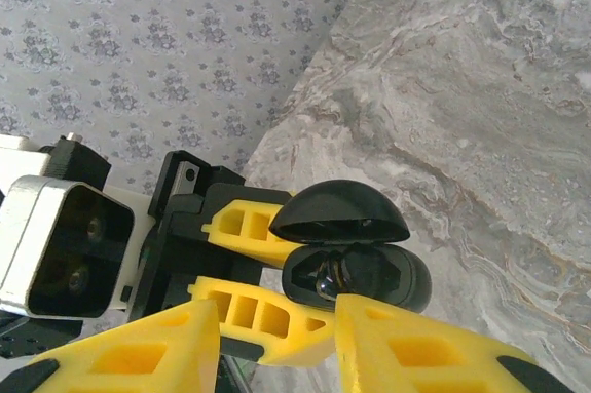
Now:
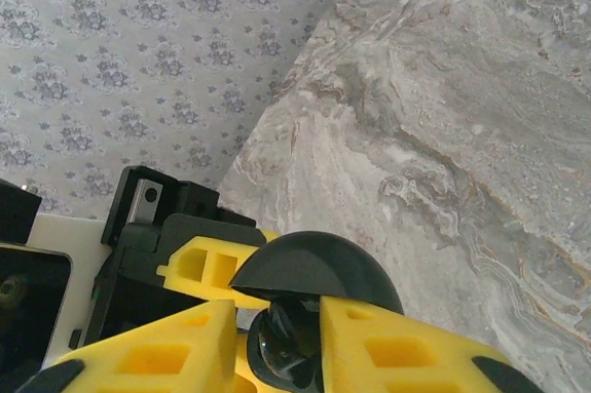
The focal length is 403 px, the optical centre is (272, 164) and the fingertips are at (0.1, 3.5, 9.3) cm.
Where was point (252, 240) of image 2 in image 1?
[280, 200]
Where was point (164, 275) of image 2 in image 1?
[208, 232]
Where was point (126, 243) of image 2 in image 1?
[174, 209]
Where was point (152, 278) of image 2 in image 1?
[198, 235]
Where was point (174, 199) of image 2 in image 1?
[207, 181]
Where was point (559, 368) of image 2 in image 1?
[543, 349]
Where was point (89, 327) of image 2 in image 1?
[140, 283]
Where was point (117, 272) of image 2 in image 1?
[166, 232]
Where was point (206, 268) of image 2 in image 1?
[243, 224]
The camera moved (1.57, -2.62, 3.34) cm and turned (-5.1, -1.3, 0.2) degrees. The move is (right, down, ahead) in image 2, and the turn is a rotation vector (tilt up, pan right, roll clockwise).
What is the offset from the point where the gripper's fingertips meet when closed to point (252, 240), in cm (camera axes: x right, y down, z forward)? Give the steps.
In image 1: (280, 200)
Lens distortion: small
Corrected for the turn = (280, 200) rotated by (5.1, 1.3, -0.2) degrees = (289, 164)
Disparity in y = 164 − 240 = -76 px
Pixels from centre = 164 − 164 = 0 px
Depth = (focal length × move down − pixels from centre × move ahead) ÷ disparity = (403 × (-2.62) − 0 × 3.34) ÷ (-76) = (-1055.86 − 0) ÷ (-76) = -1055.86 ÷ (-76) = 13.9 cm
Right of the camera = (x − centre x) × depth ÷ focal length = (252 − 272) × 13.9 ÷ 403 = -0.7 cm
Down from the camera = (y − centre y) × depth ÷ focal length = (240 − 164) × 13.9 ÷ 403 = 2.6 cm
Offset = (right, down, depth) − fingertips = (-0.7, 2.6, 13.9) − (0.1, 3.5, 9.3) = (-0.8, -0.9, 4.6) cm
Between the fingers? no
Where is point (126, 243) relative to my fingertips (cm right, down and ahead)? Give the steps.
In image 1: (174, 209)
Lens distortion: small
Corrected for the turn = (174, 209) rotated by (5.1, 1.3, -0.2) degrees = (184, 173)
Disparity in y = 173 − 243 = -70 px
Pixels from centre = 173 − 164 = 9 px
Depth = (focal length × move down − pixels from centre × move ahead) ÷ disparity = (403 × (-2.62) − 9 × 3.34) ÷ (-70) = (-1055.86 − 30.06) ÷ (-70) = -1085.92 ÷ (-70) = 15.5 cm
Right of the camera = (x − centre x) × depth ÷ focal length = (126 − 272) × 15.5 ÷ 403 = -5.6 cm
Down from the camera = (y − centre y) × depth ÷ focal length = (243 − 164) × 15.5 ÷ 403 = 3.0 cm
Offset = (right, down, depth) − fingertips = (-5.6, 3.0, 15.5) − (0.1, 3.5, 9.3) = (-5.7, -0.5, 6.2) cm
Between the fingers? no
